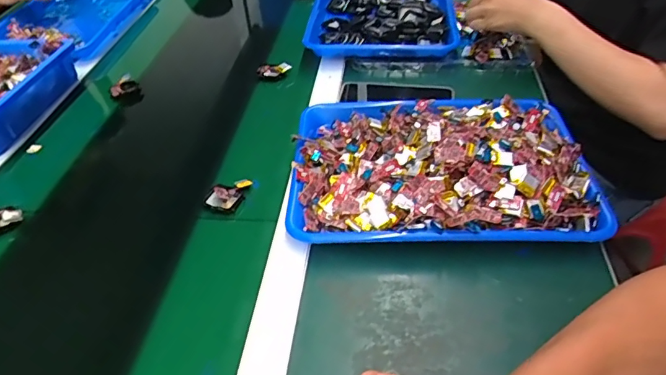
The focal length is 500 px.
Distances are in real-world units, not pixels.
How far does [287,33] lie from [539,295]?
0.63 metres

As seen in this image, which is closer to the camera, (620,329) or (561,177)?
(620,329)

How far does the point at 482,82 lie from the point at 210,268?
1.711 feet

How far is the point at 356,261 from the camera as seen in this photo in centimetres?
49.4

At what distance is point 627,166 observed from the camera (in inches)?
31.72

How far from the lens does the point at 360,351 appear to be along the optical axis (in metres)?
0.43

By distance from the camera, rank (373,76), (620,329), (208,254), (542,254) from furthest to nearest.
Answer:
(373,76)
(208,254)
(542,254)
(620,329)

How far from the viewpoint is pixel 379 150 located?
0.60 meters

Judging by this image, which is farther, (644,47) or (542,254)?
(644,47)

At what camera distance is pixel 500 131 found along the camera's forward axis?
0.56 m

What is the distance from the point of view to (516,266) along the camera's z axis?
0.48 m

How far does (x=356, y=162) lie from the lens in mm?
556

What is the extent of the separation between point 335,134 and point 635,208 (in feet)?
1.89

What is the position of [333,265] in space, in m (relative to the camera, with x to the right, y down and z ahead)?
(0.000, 0.077, 0.492)

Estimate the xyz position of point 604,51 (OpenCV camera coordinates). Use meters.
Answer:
(0.353, -0.176, 0.643)

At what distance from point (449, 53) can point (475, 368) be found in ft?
1.72

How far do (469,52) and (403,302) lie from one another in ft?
1.59

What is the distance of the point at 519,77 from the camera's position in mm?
766

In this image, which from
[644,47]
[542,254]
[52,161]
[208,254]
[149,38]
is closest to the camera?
[542,254]

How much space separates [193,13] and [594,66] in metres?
1.54

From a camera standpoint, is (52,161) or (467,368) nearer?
(467,368)

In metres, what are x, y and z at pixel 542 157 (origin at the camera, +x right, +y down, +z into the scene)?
(0.223, -0.032, 0.527)

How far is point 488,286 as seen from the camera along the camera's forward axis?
473 mm
